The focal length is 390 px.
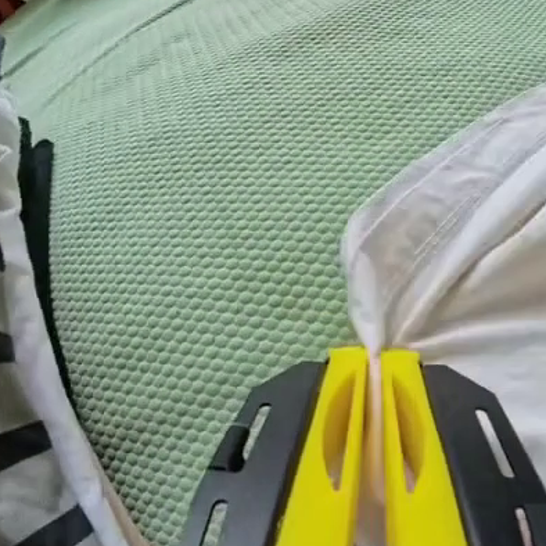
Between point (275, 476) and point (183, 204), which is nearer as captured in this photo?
point (275, 476)

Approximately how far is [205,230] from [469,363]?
5.49 inches

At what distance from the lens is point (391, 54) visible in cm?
24.1

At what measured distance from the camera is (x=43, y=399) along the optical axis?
5.30 inches

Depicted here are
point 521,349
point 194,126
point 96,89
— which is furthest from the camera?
point 96,89

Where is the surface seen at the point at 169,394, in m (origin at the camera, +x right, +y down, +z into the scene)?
(-0.047, 0.051, 0.167)

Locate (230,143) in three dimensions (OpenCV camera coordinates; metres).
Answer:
(-0.026, -0.075, 0.227)

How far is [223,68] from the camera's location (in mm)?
273

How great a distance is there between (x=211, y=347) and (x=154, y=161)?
130 millimetres

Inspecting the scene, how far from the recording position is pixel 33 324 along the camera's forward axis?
152 mm

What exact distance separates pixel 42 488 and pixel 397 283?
15.2 cm

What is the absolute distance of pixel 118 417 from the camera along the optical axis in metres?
0.170

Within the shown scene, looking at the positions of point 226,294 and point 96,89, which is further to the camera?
point 96,89

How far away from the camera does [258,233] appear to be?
19.1 centimetres

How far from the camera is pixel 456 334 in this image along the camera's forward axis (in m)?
0.140

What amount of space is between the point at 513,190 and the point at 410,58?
0.130 metres

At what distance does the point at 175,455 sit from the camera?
0.155 meters

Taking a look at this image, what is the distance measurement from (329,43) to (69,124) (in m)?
0.209

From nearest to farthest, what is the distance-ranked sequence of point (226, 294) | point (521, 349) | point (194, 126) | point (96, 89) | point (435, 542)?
point (435, 542), point (521, 349), point (226, 294), point (194, 126), point (96, 89)

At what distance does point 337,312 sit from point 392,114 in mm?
125

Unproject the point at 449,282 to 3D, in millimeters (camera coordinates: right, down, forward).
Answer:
(70, 1, 146)

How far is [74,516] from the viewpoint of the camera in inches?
4.35
